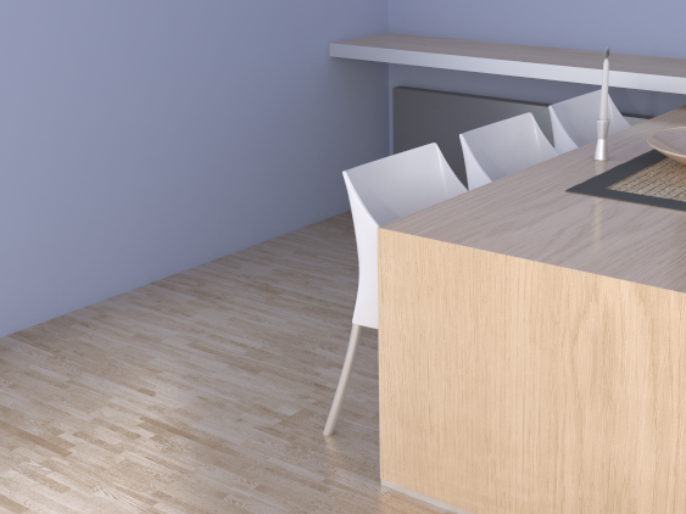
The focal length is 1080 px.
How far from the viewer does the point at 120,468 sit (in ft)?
9.92

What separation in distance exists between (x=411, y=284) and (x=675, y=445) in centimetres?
73

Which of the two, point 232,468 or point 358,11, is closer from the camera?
point 232,468

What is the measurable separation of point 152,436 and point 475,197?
3.84 ft

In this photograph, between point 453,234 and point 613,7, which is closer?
point 453,234

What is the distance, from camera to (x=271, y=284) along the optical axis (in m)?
4.39

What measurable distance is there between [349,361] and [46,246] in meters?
1.49

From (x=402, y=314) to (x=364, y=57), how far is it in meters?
2.47

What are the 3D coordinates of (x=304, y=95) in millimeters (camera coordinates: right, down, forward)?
(-177, -739, 4954)

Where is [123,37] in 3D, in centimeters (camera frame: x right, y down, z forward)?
(-82, -83, 410)

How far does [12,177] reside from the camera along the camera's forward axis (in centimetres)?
384

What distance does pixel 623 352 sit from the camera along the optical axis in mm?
2313

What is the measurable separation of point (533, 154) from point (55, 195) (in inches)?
68.1

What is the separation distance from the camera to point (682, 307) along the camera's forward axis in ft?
7.21

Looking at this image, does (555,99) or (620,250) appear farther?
(555,99)

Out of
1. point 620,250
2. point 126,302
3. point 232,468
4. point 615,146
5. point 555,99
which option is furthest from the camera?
point 555,99

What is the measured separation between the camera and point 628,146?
3.45m

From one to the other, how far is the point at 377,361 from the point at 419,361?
0.97 m

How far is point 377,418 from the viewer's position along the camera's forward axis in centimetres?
326

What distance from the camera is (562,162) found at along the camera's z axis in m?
3.26

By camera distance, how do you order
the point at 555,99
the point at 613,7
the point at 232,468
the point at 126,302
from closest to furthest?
1. the point at 232,468
2. the point at 126,302
3. the point at 613,7
4. the point at 555,99

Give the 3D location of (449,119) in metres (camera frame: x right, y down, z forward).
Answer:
(0.51, -0.66, 5.17)

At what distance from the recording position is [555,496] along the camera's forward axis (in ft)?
8.32
